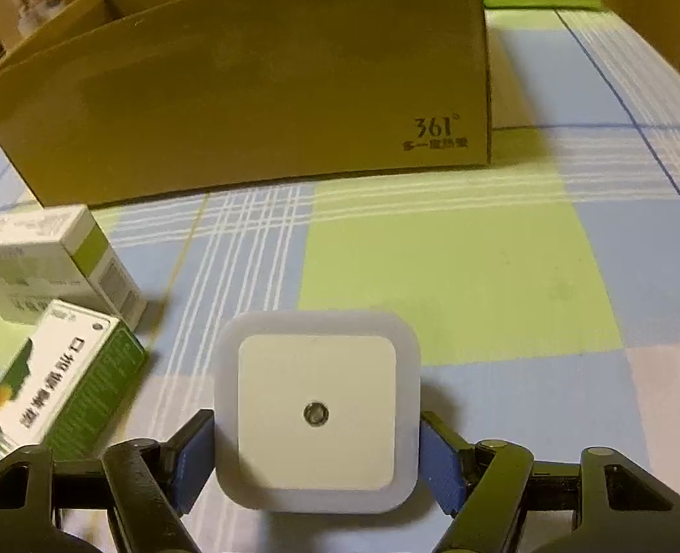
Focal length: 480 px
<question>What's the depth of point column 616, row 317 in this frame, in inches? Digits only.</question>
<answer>7.7</answer>
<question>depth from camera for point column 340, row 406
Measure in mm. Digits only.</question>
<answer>119</answer>
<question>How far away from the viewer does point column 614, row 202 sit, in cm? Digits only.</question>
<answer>24.1</answer>
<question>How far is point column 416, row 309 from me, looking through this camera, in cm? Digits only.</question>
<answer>21.9</answer>
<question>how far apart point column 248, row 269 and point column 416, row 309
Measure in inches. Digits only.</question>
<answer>3.7</answer>
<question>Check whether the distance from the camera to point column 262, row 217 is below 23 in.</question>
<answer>yes</answer>
